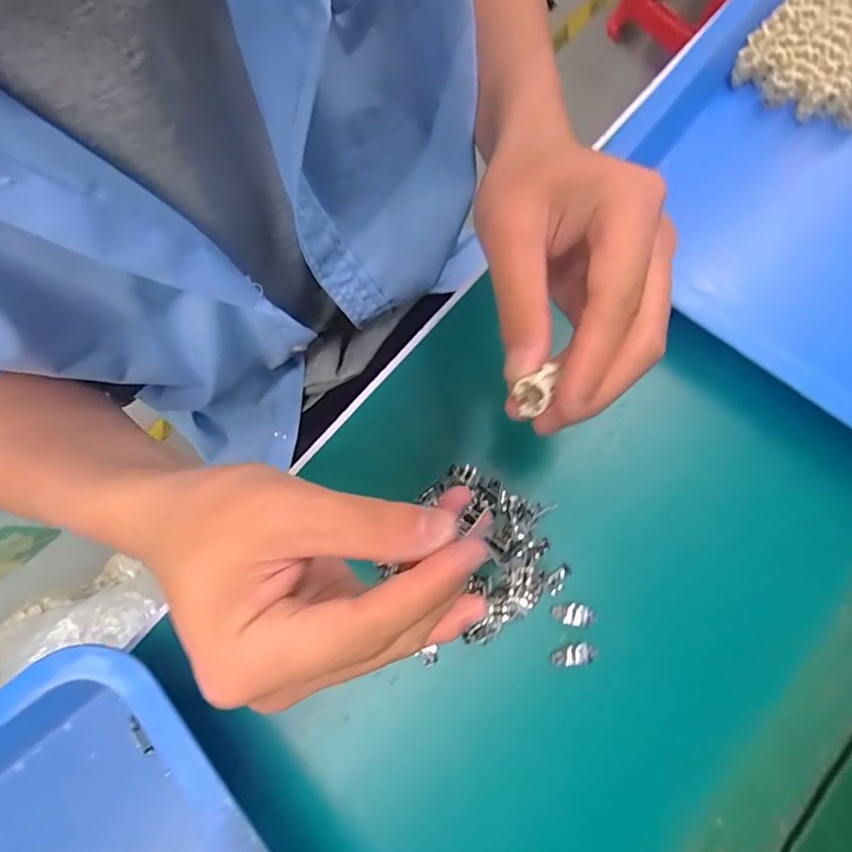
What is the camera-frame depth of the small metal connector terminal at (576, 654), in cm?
28.9
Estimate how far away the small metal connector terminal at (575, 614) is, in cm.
29.3
